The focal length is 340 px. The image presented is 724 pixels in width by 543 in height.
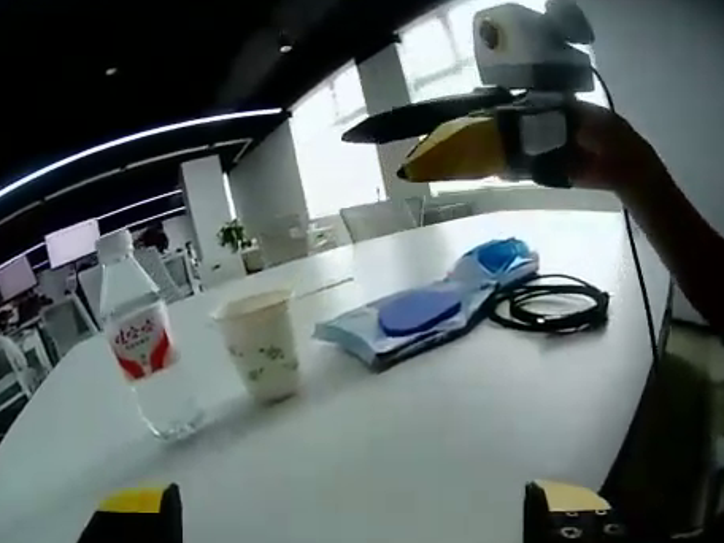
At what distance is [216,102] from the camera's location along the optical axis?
147.96 inches

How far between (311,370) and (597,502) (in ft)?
0.915

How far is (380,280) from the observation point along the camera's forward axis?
640 millimetres

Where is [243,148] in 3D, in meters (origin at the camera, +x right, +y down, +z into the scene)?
(-2.228, -2.443, 5.920)

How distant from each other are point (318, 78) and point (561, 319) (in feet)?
15.040

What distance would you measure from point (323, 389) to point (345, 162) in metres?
4.115

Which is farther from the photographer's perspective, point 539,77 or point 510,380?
point 510,380

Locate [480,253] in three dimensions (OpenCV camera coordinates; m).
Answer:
(0.167, -0.030, 0.459)

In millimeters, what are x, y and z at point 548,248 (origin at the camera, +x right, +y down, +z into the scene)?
(406, -65, 658)

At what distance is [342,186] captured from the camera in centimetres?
427.8

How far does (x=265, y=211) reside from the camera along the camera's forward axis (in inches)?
232.26

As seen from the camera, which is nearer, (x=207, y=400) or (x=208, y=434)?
(x=208, y=434)

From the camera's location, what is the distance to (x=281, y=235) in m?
3.123

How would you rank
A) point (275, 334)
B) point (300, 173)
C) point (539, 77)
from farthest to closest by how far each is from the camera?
point (300, 173) > point (275, 334) > point (539, 77)

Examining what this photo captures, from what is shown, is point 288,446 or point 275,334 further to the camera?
point 275,334

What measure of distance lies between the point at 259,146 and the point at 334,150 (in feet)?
6.823

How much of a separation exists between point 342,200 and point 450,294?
13.413ft

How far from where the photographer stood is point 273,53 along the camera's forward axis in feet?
10.060

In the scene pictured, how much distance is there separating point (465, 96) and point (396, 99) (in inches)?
130.51

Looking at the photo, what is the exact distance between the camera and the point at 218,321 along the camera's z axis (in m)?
0.247

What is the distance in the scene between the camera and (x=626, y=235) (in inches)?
27.32

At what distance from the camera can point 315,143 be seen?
451.0cm

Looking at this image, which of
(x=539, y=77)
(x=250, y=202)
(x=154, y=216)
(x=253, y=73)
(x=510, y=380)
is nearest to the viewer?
(x=539, y=77)
